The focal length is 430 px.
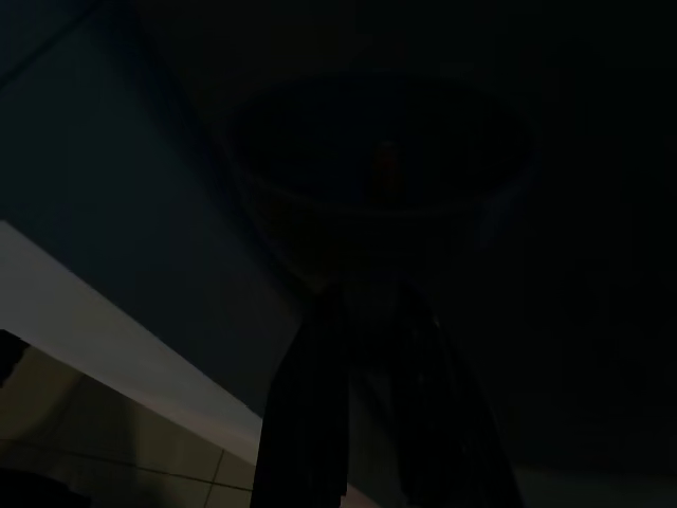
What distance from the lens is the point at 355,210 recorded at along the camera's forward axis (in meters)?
0.084

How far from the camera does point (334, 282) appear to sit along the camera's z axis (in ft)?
0.320

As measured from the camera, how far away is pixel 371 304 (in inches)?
3.68

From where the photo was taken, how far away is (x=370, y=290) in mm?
94

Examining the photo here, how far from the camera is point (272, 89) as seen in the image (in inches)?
5.17
